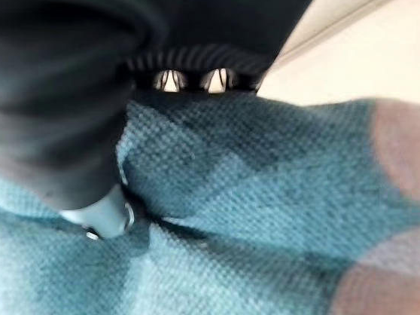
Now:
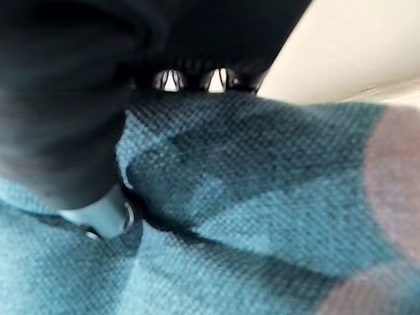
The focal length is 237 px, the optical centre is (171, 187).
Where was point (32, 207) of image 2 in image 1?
[32, 212]
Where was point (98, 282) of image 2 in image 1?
[106, 284]
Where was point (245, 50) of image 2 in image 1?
on the gripper
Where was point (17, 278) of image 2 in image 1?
[22, 286]
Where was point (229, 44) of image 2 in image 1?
on the gripper
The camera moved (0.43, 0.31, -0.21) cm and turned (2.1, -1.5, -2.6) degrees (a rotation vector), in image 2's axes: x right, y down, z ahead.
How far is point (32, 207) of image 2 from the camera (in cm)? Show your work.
Match in image 1: (32, 212)
Lens distortion: small
Without the rotation = (32, 212) rotated by (-2.1, 1.5, 2.6) degrees = (39, 214)
Parallax in x = 39 - 32 = 7 px, too small to triangulate
Estimated depth ≈ 10.3 cm
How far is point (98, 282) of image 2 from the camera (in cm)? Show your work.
Match in image 1: (106, 284)
Lens distortion: small
Without the rotation = (106, 284) rotated by (-2.1, 1.5, 2.6) degrees = (107, 291)
Parallax in x = 107 - 98 = 9 px, too small to triangulate
Estimated depth ≈ 10.2 cm
